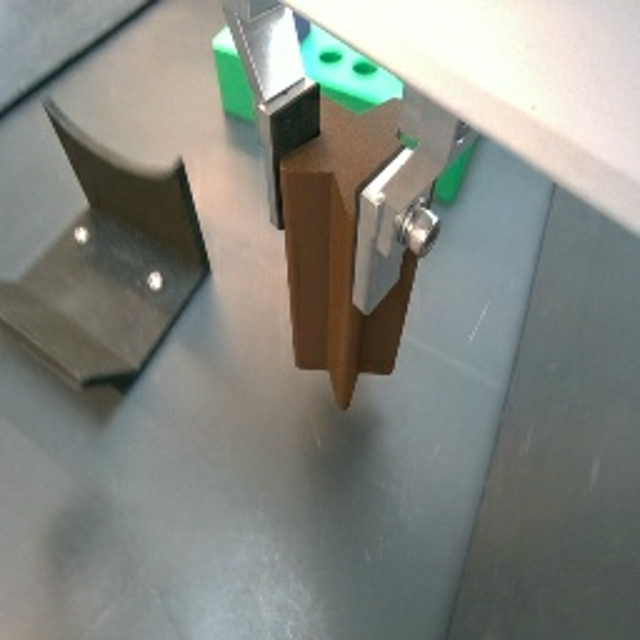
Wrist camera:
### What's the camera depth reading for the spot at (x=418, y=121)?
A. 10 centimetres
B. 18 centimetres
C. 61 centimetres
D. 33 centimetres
A

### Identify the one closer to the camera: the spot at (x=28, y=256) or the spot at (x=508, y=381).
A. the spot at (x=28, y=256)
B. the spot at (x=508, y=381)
B

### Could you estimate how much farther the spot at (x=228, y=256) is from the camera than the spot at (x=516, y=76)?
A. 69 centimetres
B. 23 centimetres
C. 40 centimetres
B

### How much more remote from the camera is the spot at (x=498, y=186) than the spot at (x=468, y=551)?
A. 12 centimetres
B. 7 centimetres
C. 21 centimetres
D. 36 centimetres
A

